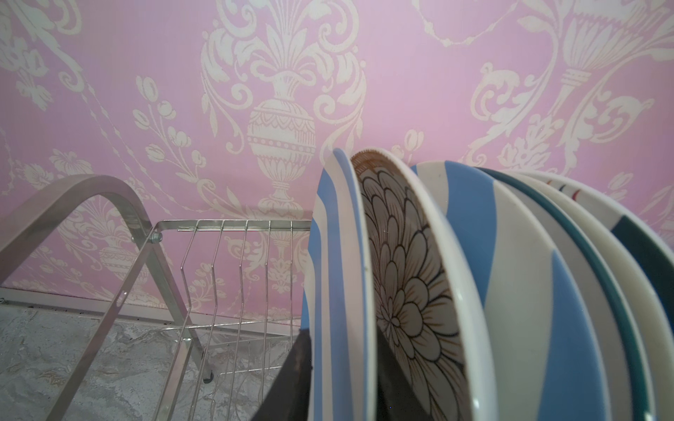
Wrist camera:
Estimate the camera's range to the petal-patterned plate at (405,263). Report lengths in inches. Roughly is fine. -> roughly 5 in
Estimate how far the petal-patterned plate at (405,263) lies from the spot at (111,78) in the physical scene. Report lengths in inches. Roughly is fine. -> roughly 13 in
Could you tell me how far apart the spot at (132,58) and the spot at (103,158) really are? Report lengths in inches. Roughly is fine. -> roughly 6 in
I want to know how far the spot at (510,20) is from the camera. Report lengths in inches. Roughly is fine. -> roughly 8 in
